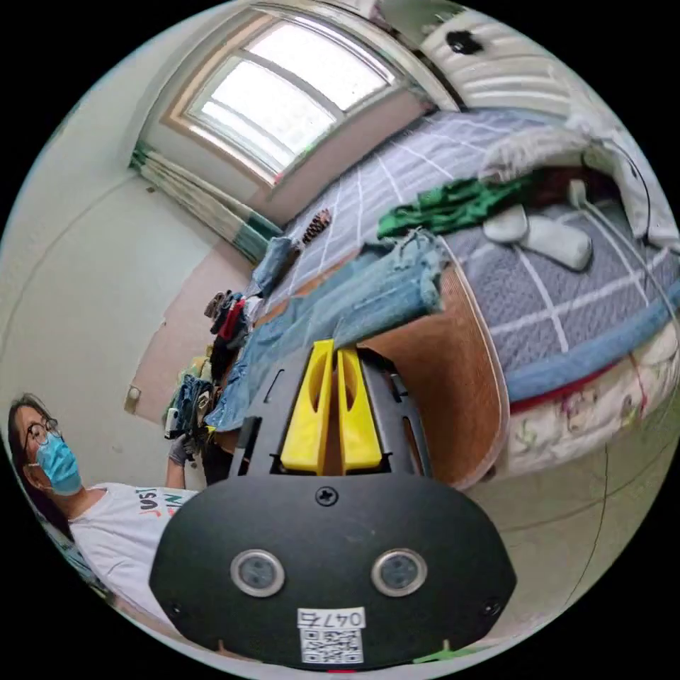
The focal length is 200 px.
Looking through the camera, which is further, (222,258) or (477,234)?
(222,258)

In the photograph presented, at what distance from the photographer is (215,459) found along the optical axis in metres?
0.842

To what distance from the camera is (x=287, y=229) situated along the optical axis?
211.9cm

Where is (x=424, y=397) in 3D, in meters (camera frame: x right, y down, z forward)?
(0.143, 0.090, 0.322)

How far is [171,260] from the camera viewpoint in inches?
63.52

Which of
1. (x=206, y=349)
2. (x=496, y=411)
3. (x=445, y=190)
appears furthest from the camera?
(x=206, y=349)

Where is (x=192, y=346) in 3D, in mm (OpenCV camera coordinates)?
(-1489, 0, 1640)

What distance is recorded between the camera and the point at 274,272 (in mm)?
1210

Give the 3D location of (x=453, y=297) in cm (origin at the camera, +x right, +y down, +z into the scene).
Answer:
(22.7, -9.9, 36.1)

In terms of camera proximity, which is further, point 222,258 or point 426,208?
point 222,258

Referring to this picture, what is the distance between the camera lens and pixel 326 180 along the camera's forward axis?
181.6 centimetres

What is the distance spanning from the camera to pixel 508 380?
232 mm

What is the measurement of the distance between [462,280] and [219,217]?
2.799 meters

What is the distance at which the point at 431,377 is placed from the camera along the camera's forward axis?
33.0cm

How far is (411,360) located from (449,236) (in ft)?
1.134

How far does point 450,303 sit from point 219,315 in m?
1.249

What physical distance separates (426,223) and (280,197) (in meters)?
2.358

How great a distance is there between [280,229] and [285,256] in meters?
1.566

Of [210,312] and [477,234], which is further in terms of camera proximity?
[210,312]

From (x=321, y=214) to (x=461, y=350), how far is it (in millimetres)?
1281

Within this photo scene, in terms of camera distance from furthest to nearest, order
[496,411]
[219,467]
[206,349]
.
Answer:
1. [206,349]
2. [219,467]
3. [496,411]

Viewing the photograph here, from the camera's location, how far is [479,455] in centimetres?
21.4

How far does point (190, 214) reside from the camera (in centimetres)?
182.4
